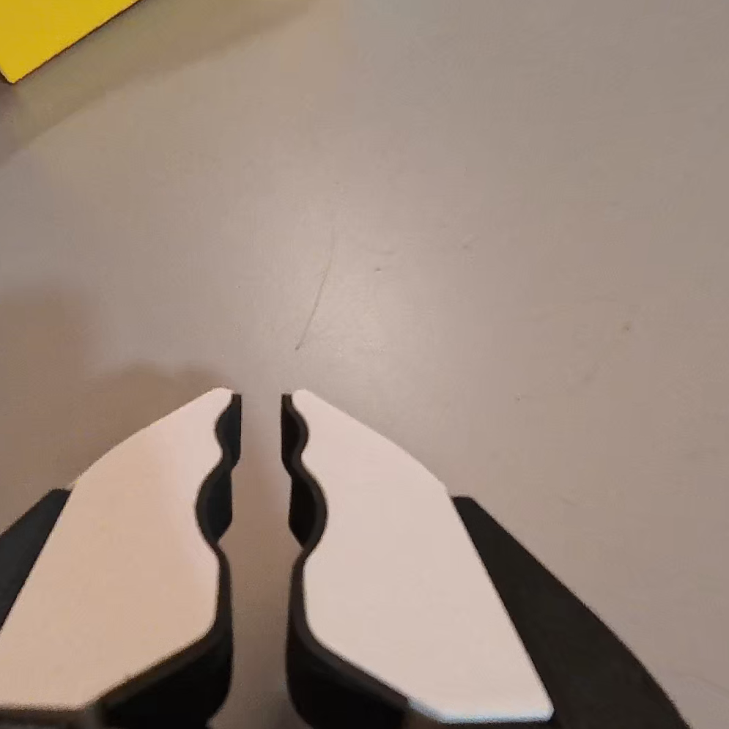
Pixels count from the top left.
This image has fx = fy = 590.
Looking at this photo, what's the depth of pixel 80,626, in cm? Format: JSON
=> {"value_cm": 6}
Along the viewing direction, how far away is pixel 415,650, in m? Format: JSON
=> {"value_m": 0.07}
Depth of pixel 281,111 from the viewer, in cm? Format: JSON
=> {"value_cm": 31}
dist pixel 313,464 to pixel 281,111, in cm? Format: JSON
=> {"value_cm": 25}
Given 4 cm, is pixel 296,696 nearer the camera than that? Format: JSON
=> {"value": false}
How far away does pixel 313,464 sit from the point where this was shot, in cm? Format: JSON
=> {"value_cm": 10}
